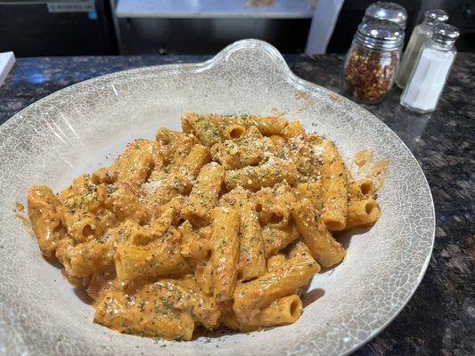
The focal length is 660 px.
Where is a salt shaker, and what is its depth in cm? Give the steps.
Location: (430, 70)
Edge pixels: (413, 110), (450, 26)
Apparent size = √((450 - 413)² + (110 - 26)²) = 92 px
Actual size ≈ 10.1 cm
Depth = focal length · actual size / apparent size = 660 · 10.1 / 92 = 72.5 cm
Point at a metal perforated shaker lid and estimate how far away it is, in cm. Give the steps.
Location: (380, 35)
Edge pixels: (356, 33), (403, 36)
Apparent size = √((403 - 356)² + (36 - 33)²) = 47 px
Actual size ≈ 5.0 cm
Depth = focal length · actual size / apparent size = 660 · 5.0 / 47 = 70.2 cm
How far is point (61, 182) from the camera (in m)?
0.60
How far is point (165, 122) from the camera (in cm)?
67.4
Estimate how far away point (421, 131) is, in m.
0.73
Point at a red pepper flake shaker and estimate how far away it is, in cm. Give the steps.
Location: (372, 60)
Edge pixels: (361, 101), (384, 20)
Apparent size = √((384 - 361)² + (101 - 20)²) = 84 px
Actual size ≈ 9.3 cm
Depth = focal length · actual size / apparent size = 660 · 9.3 / 84 = 73.1 cm
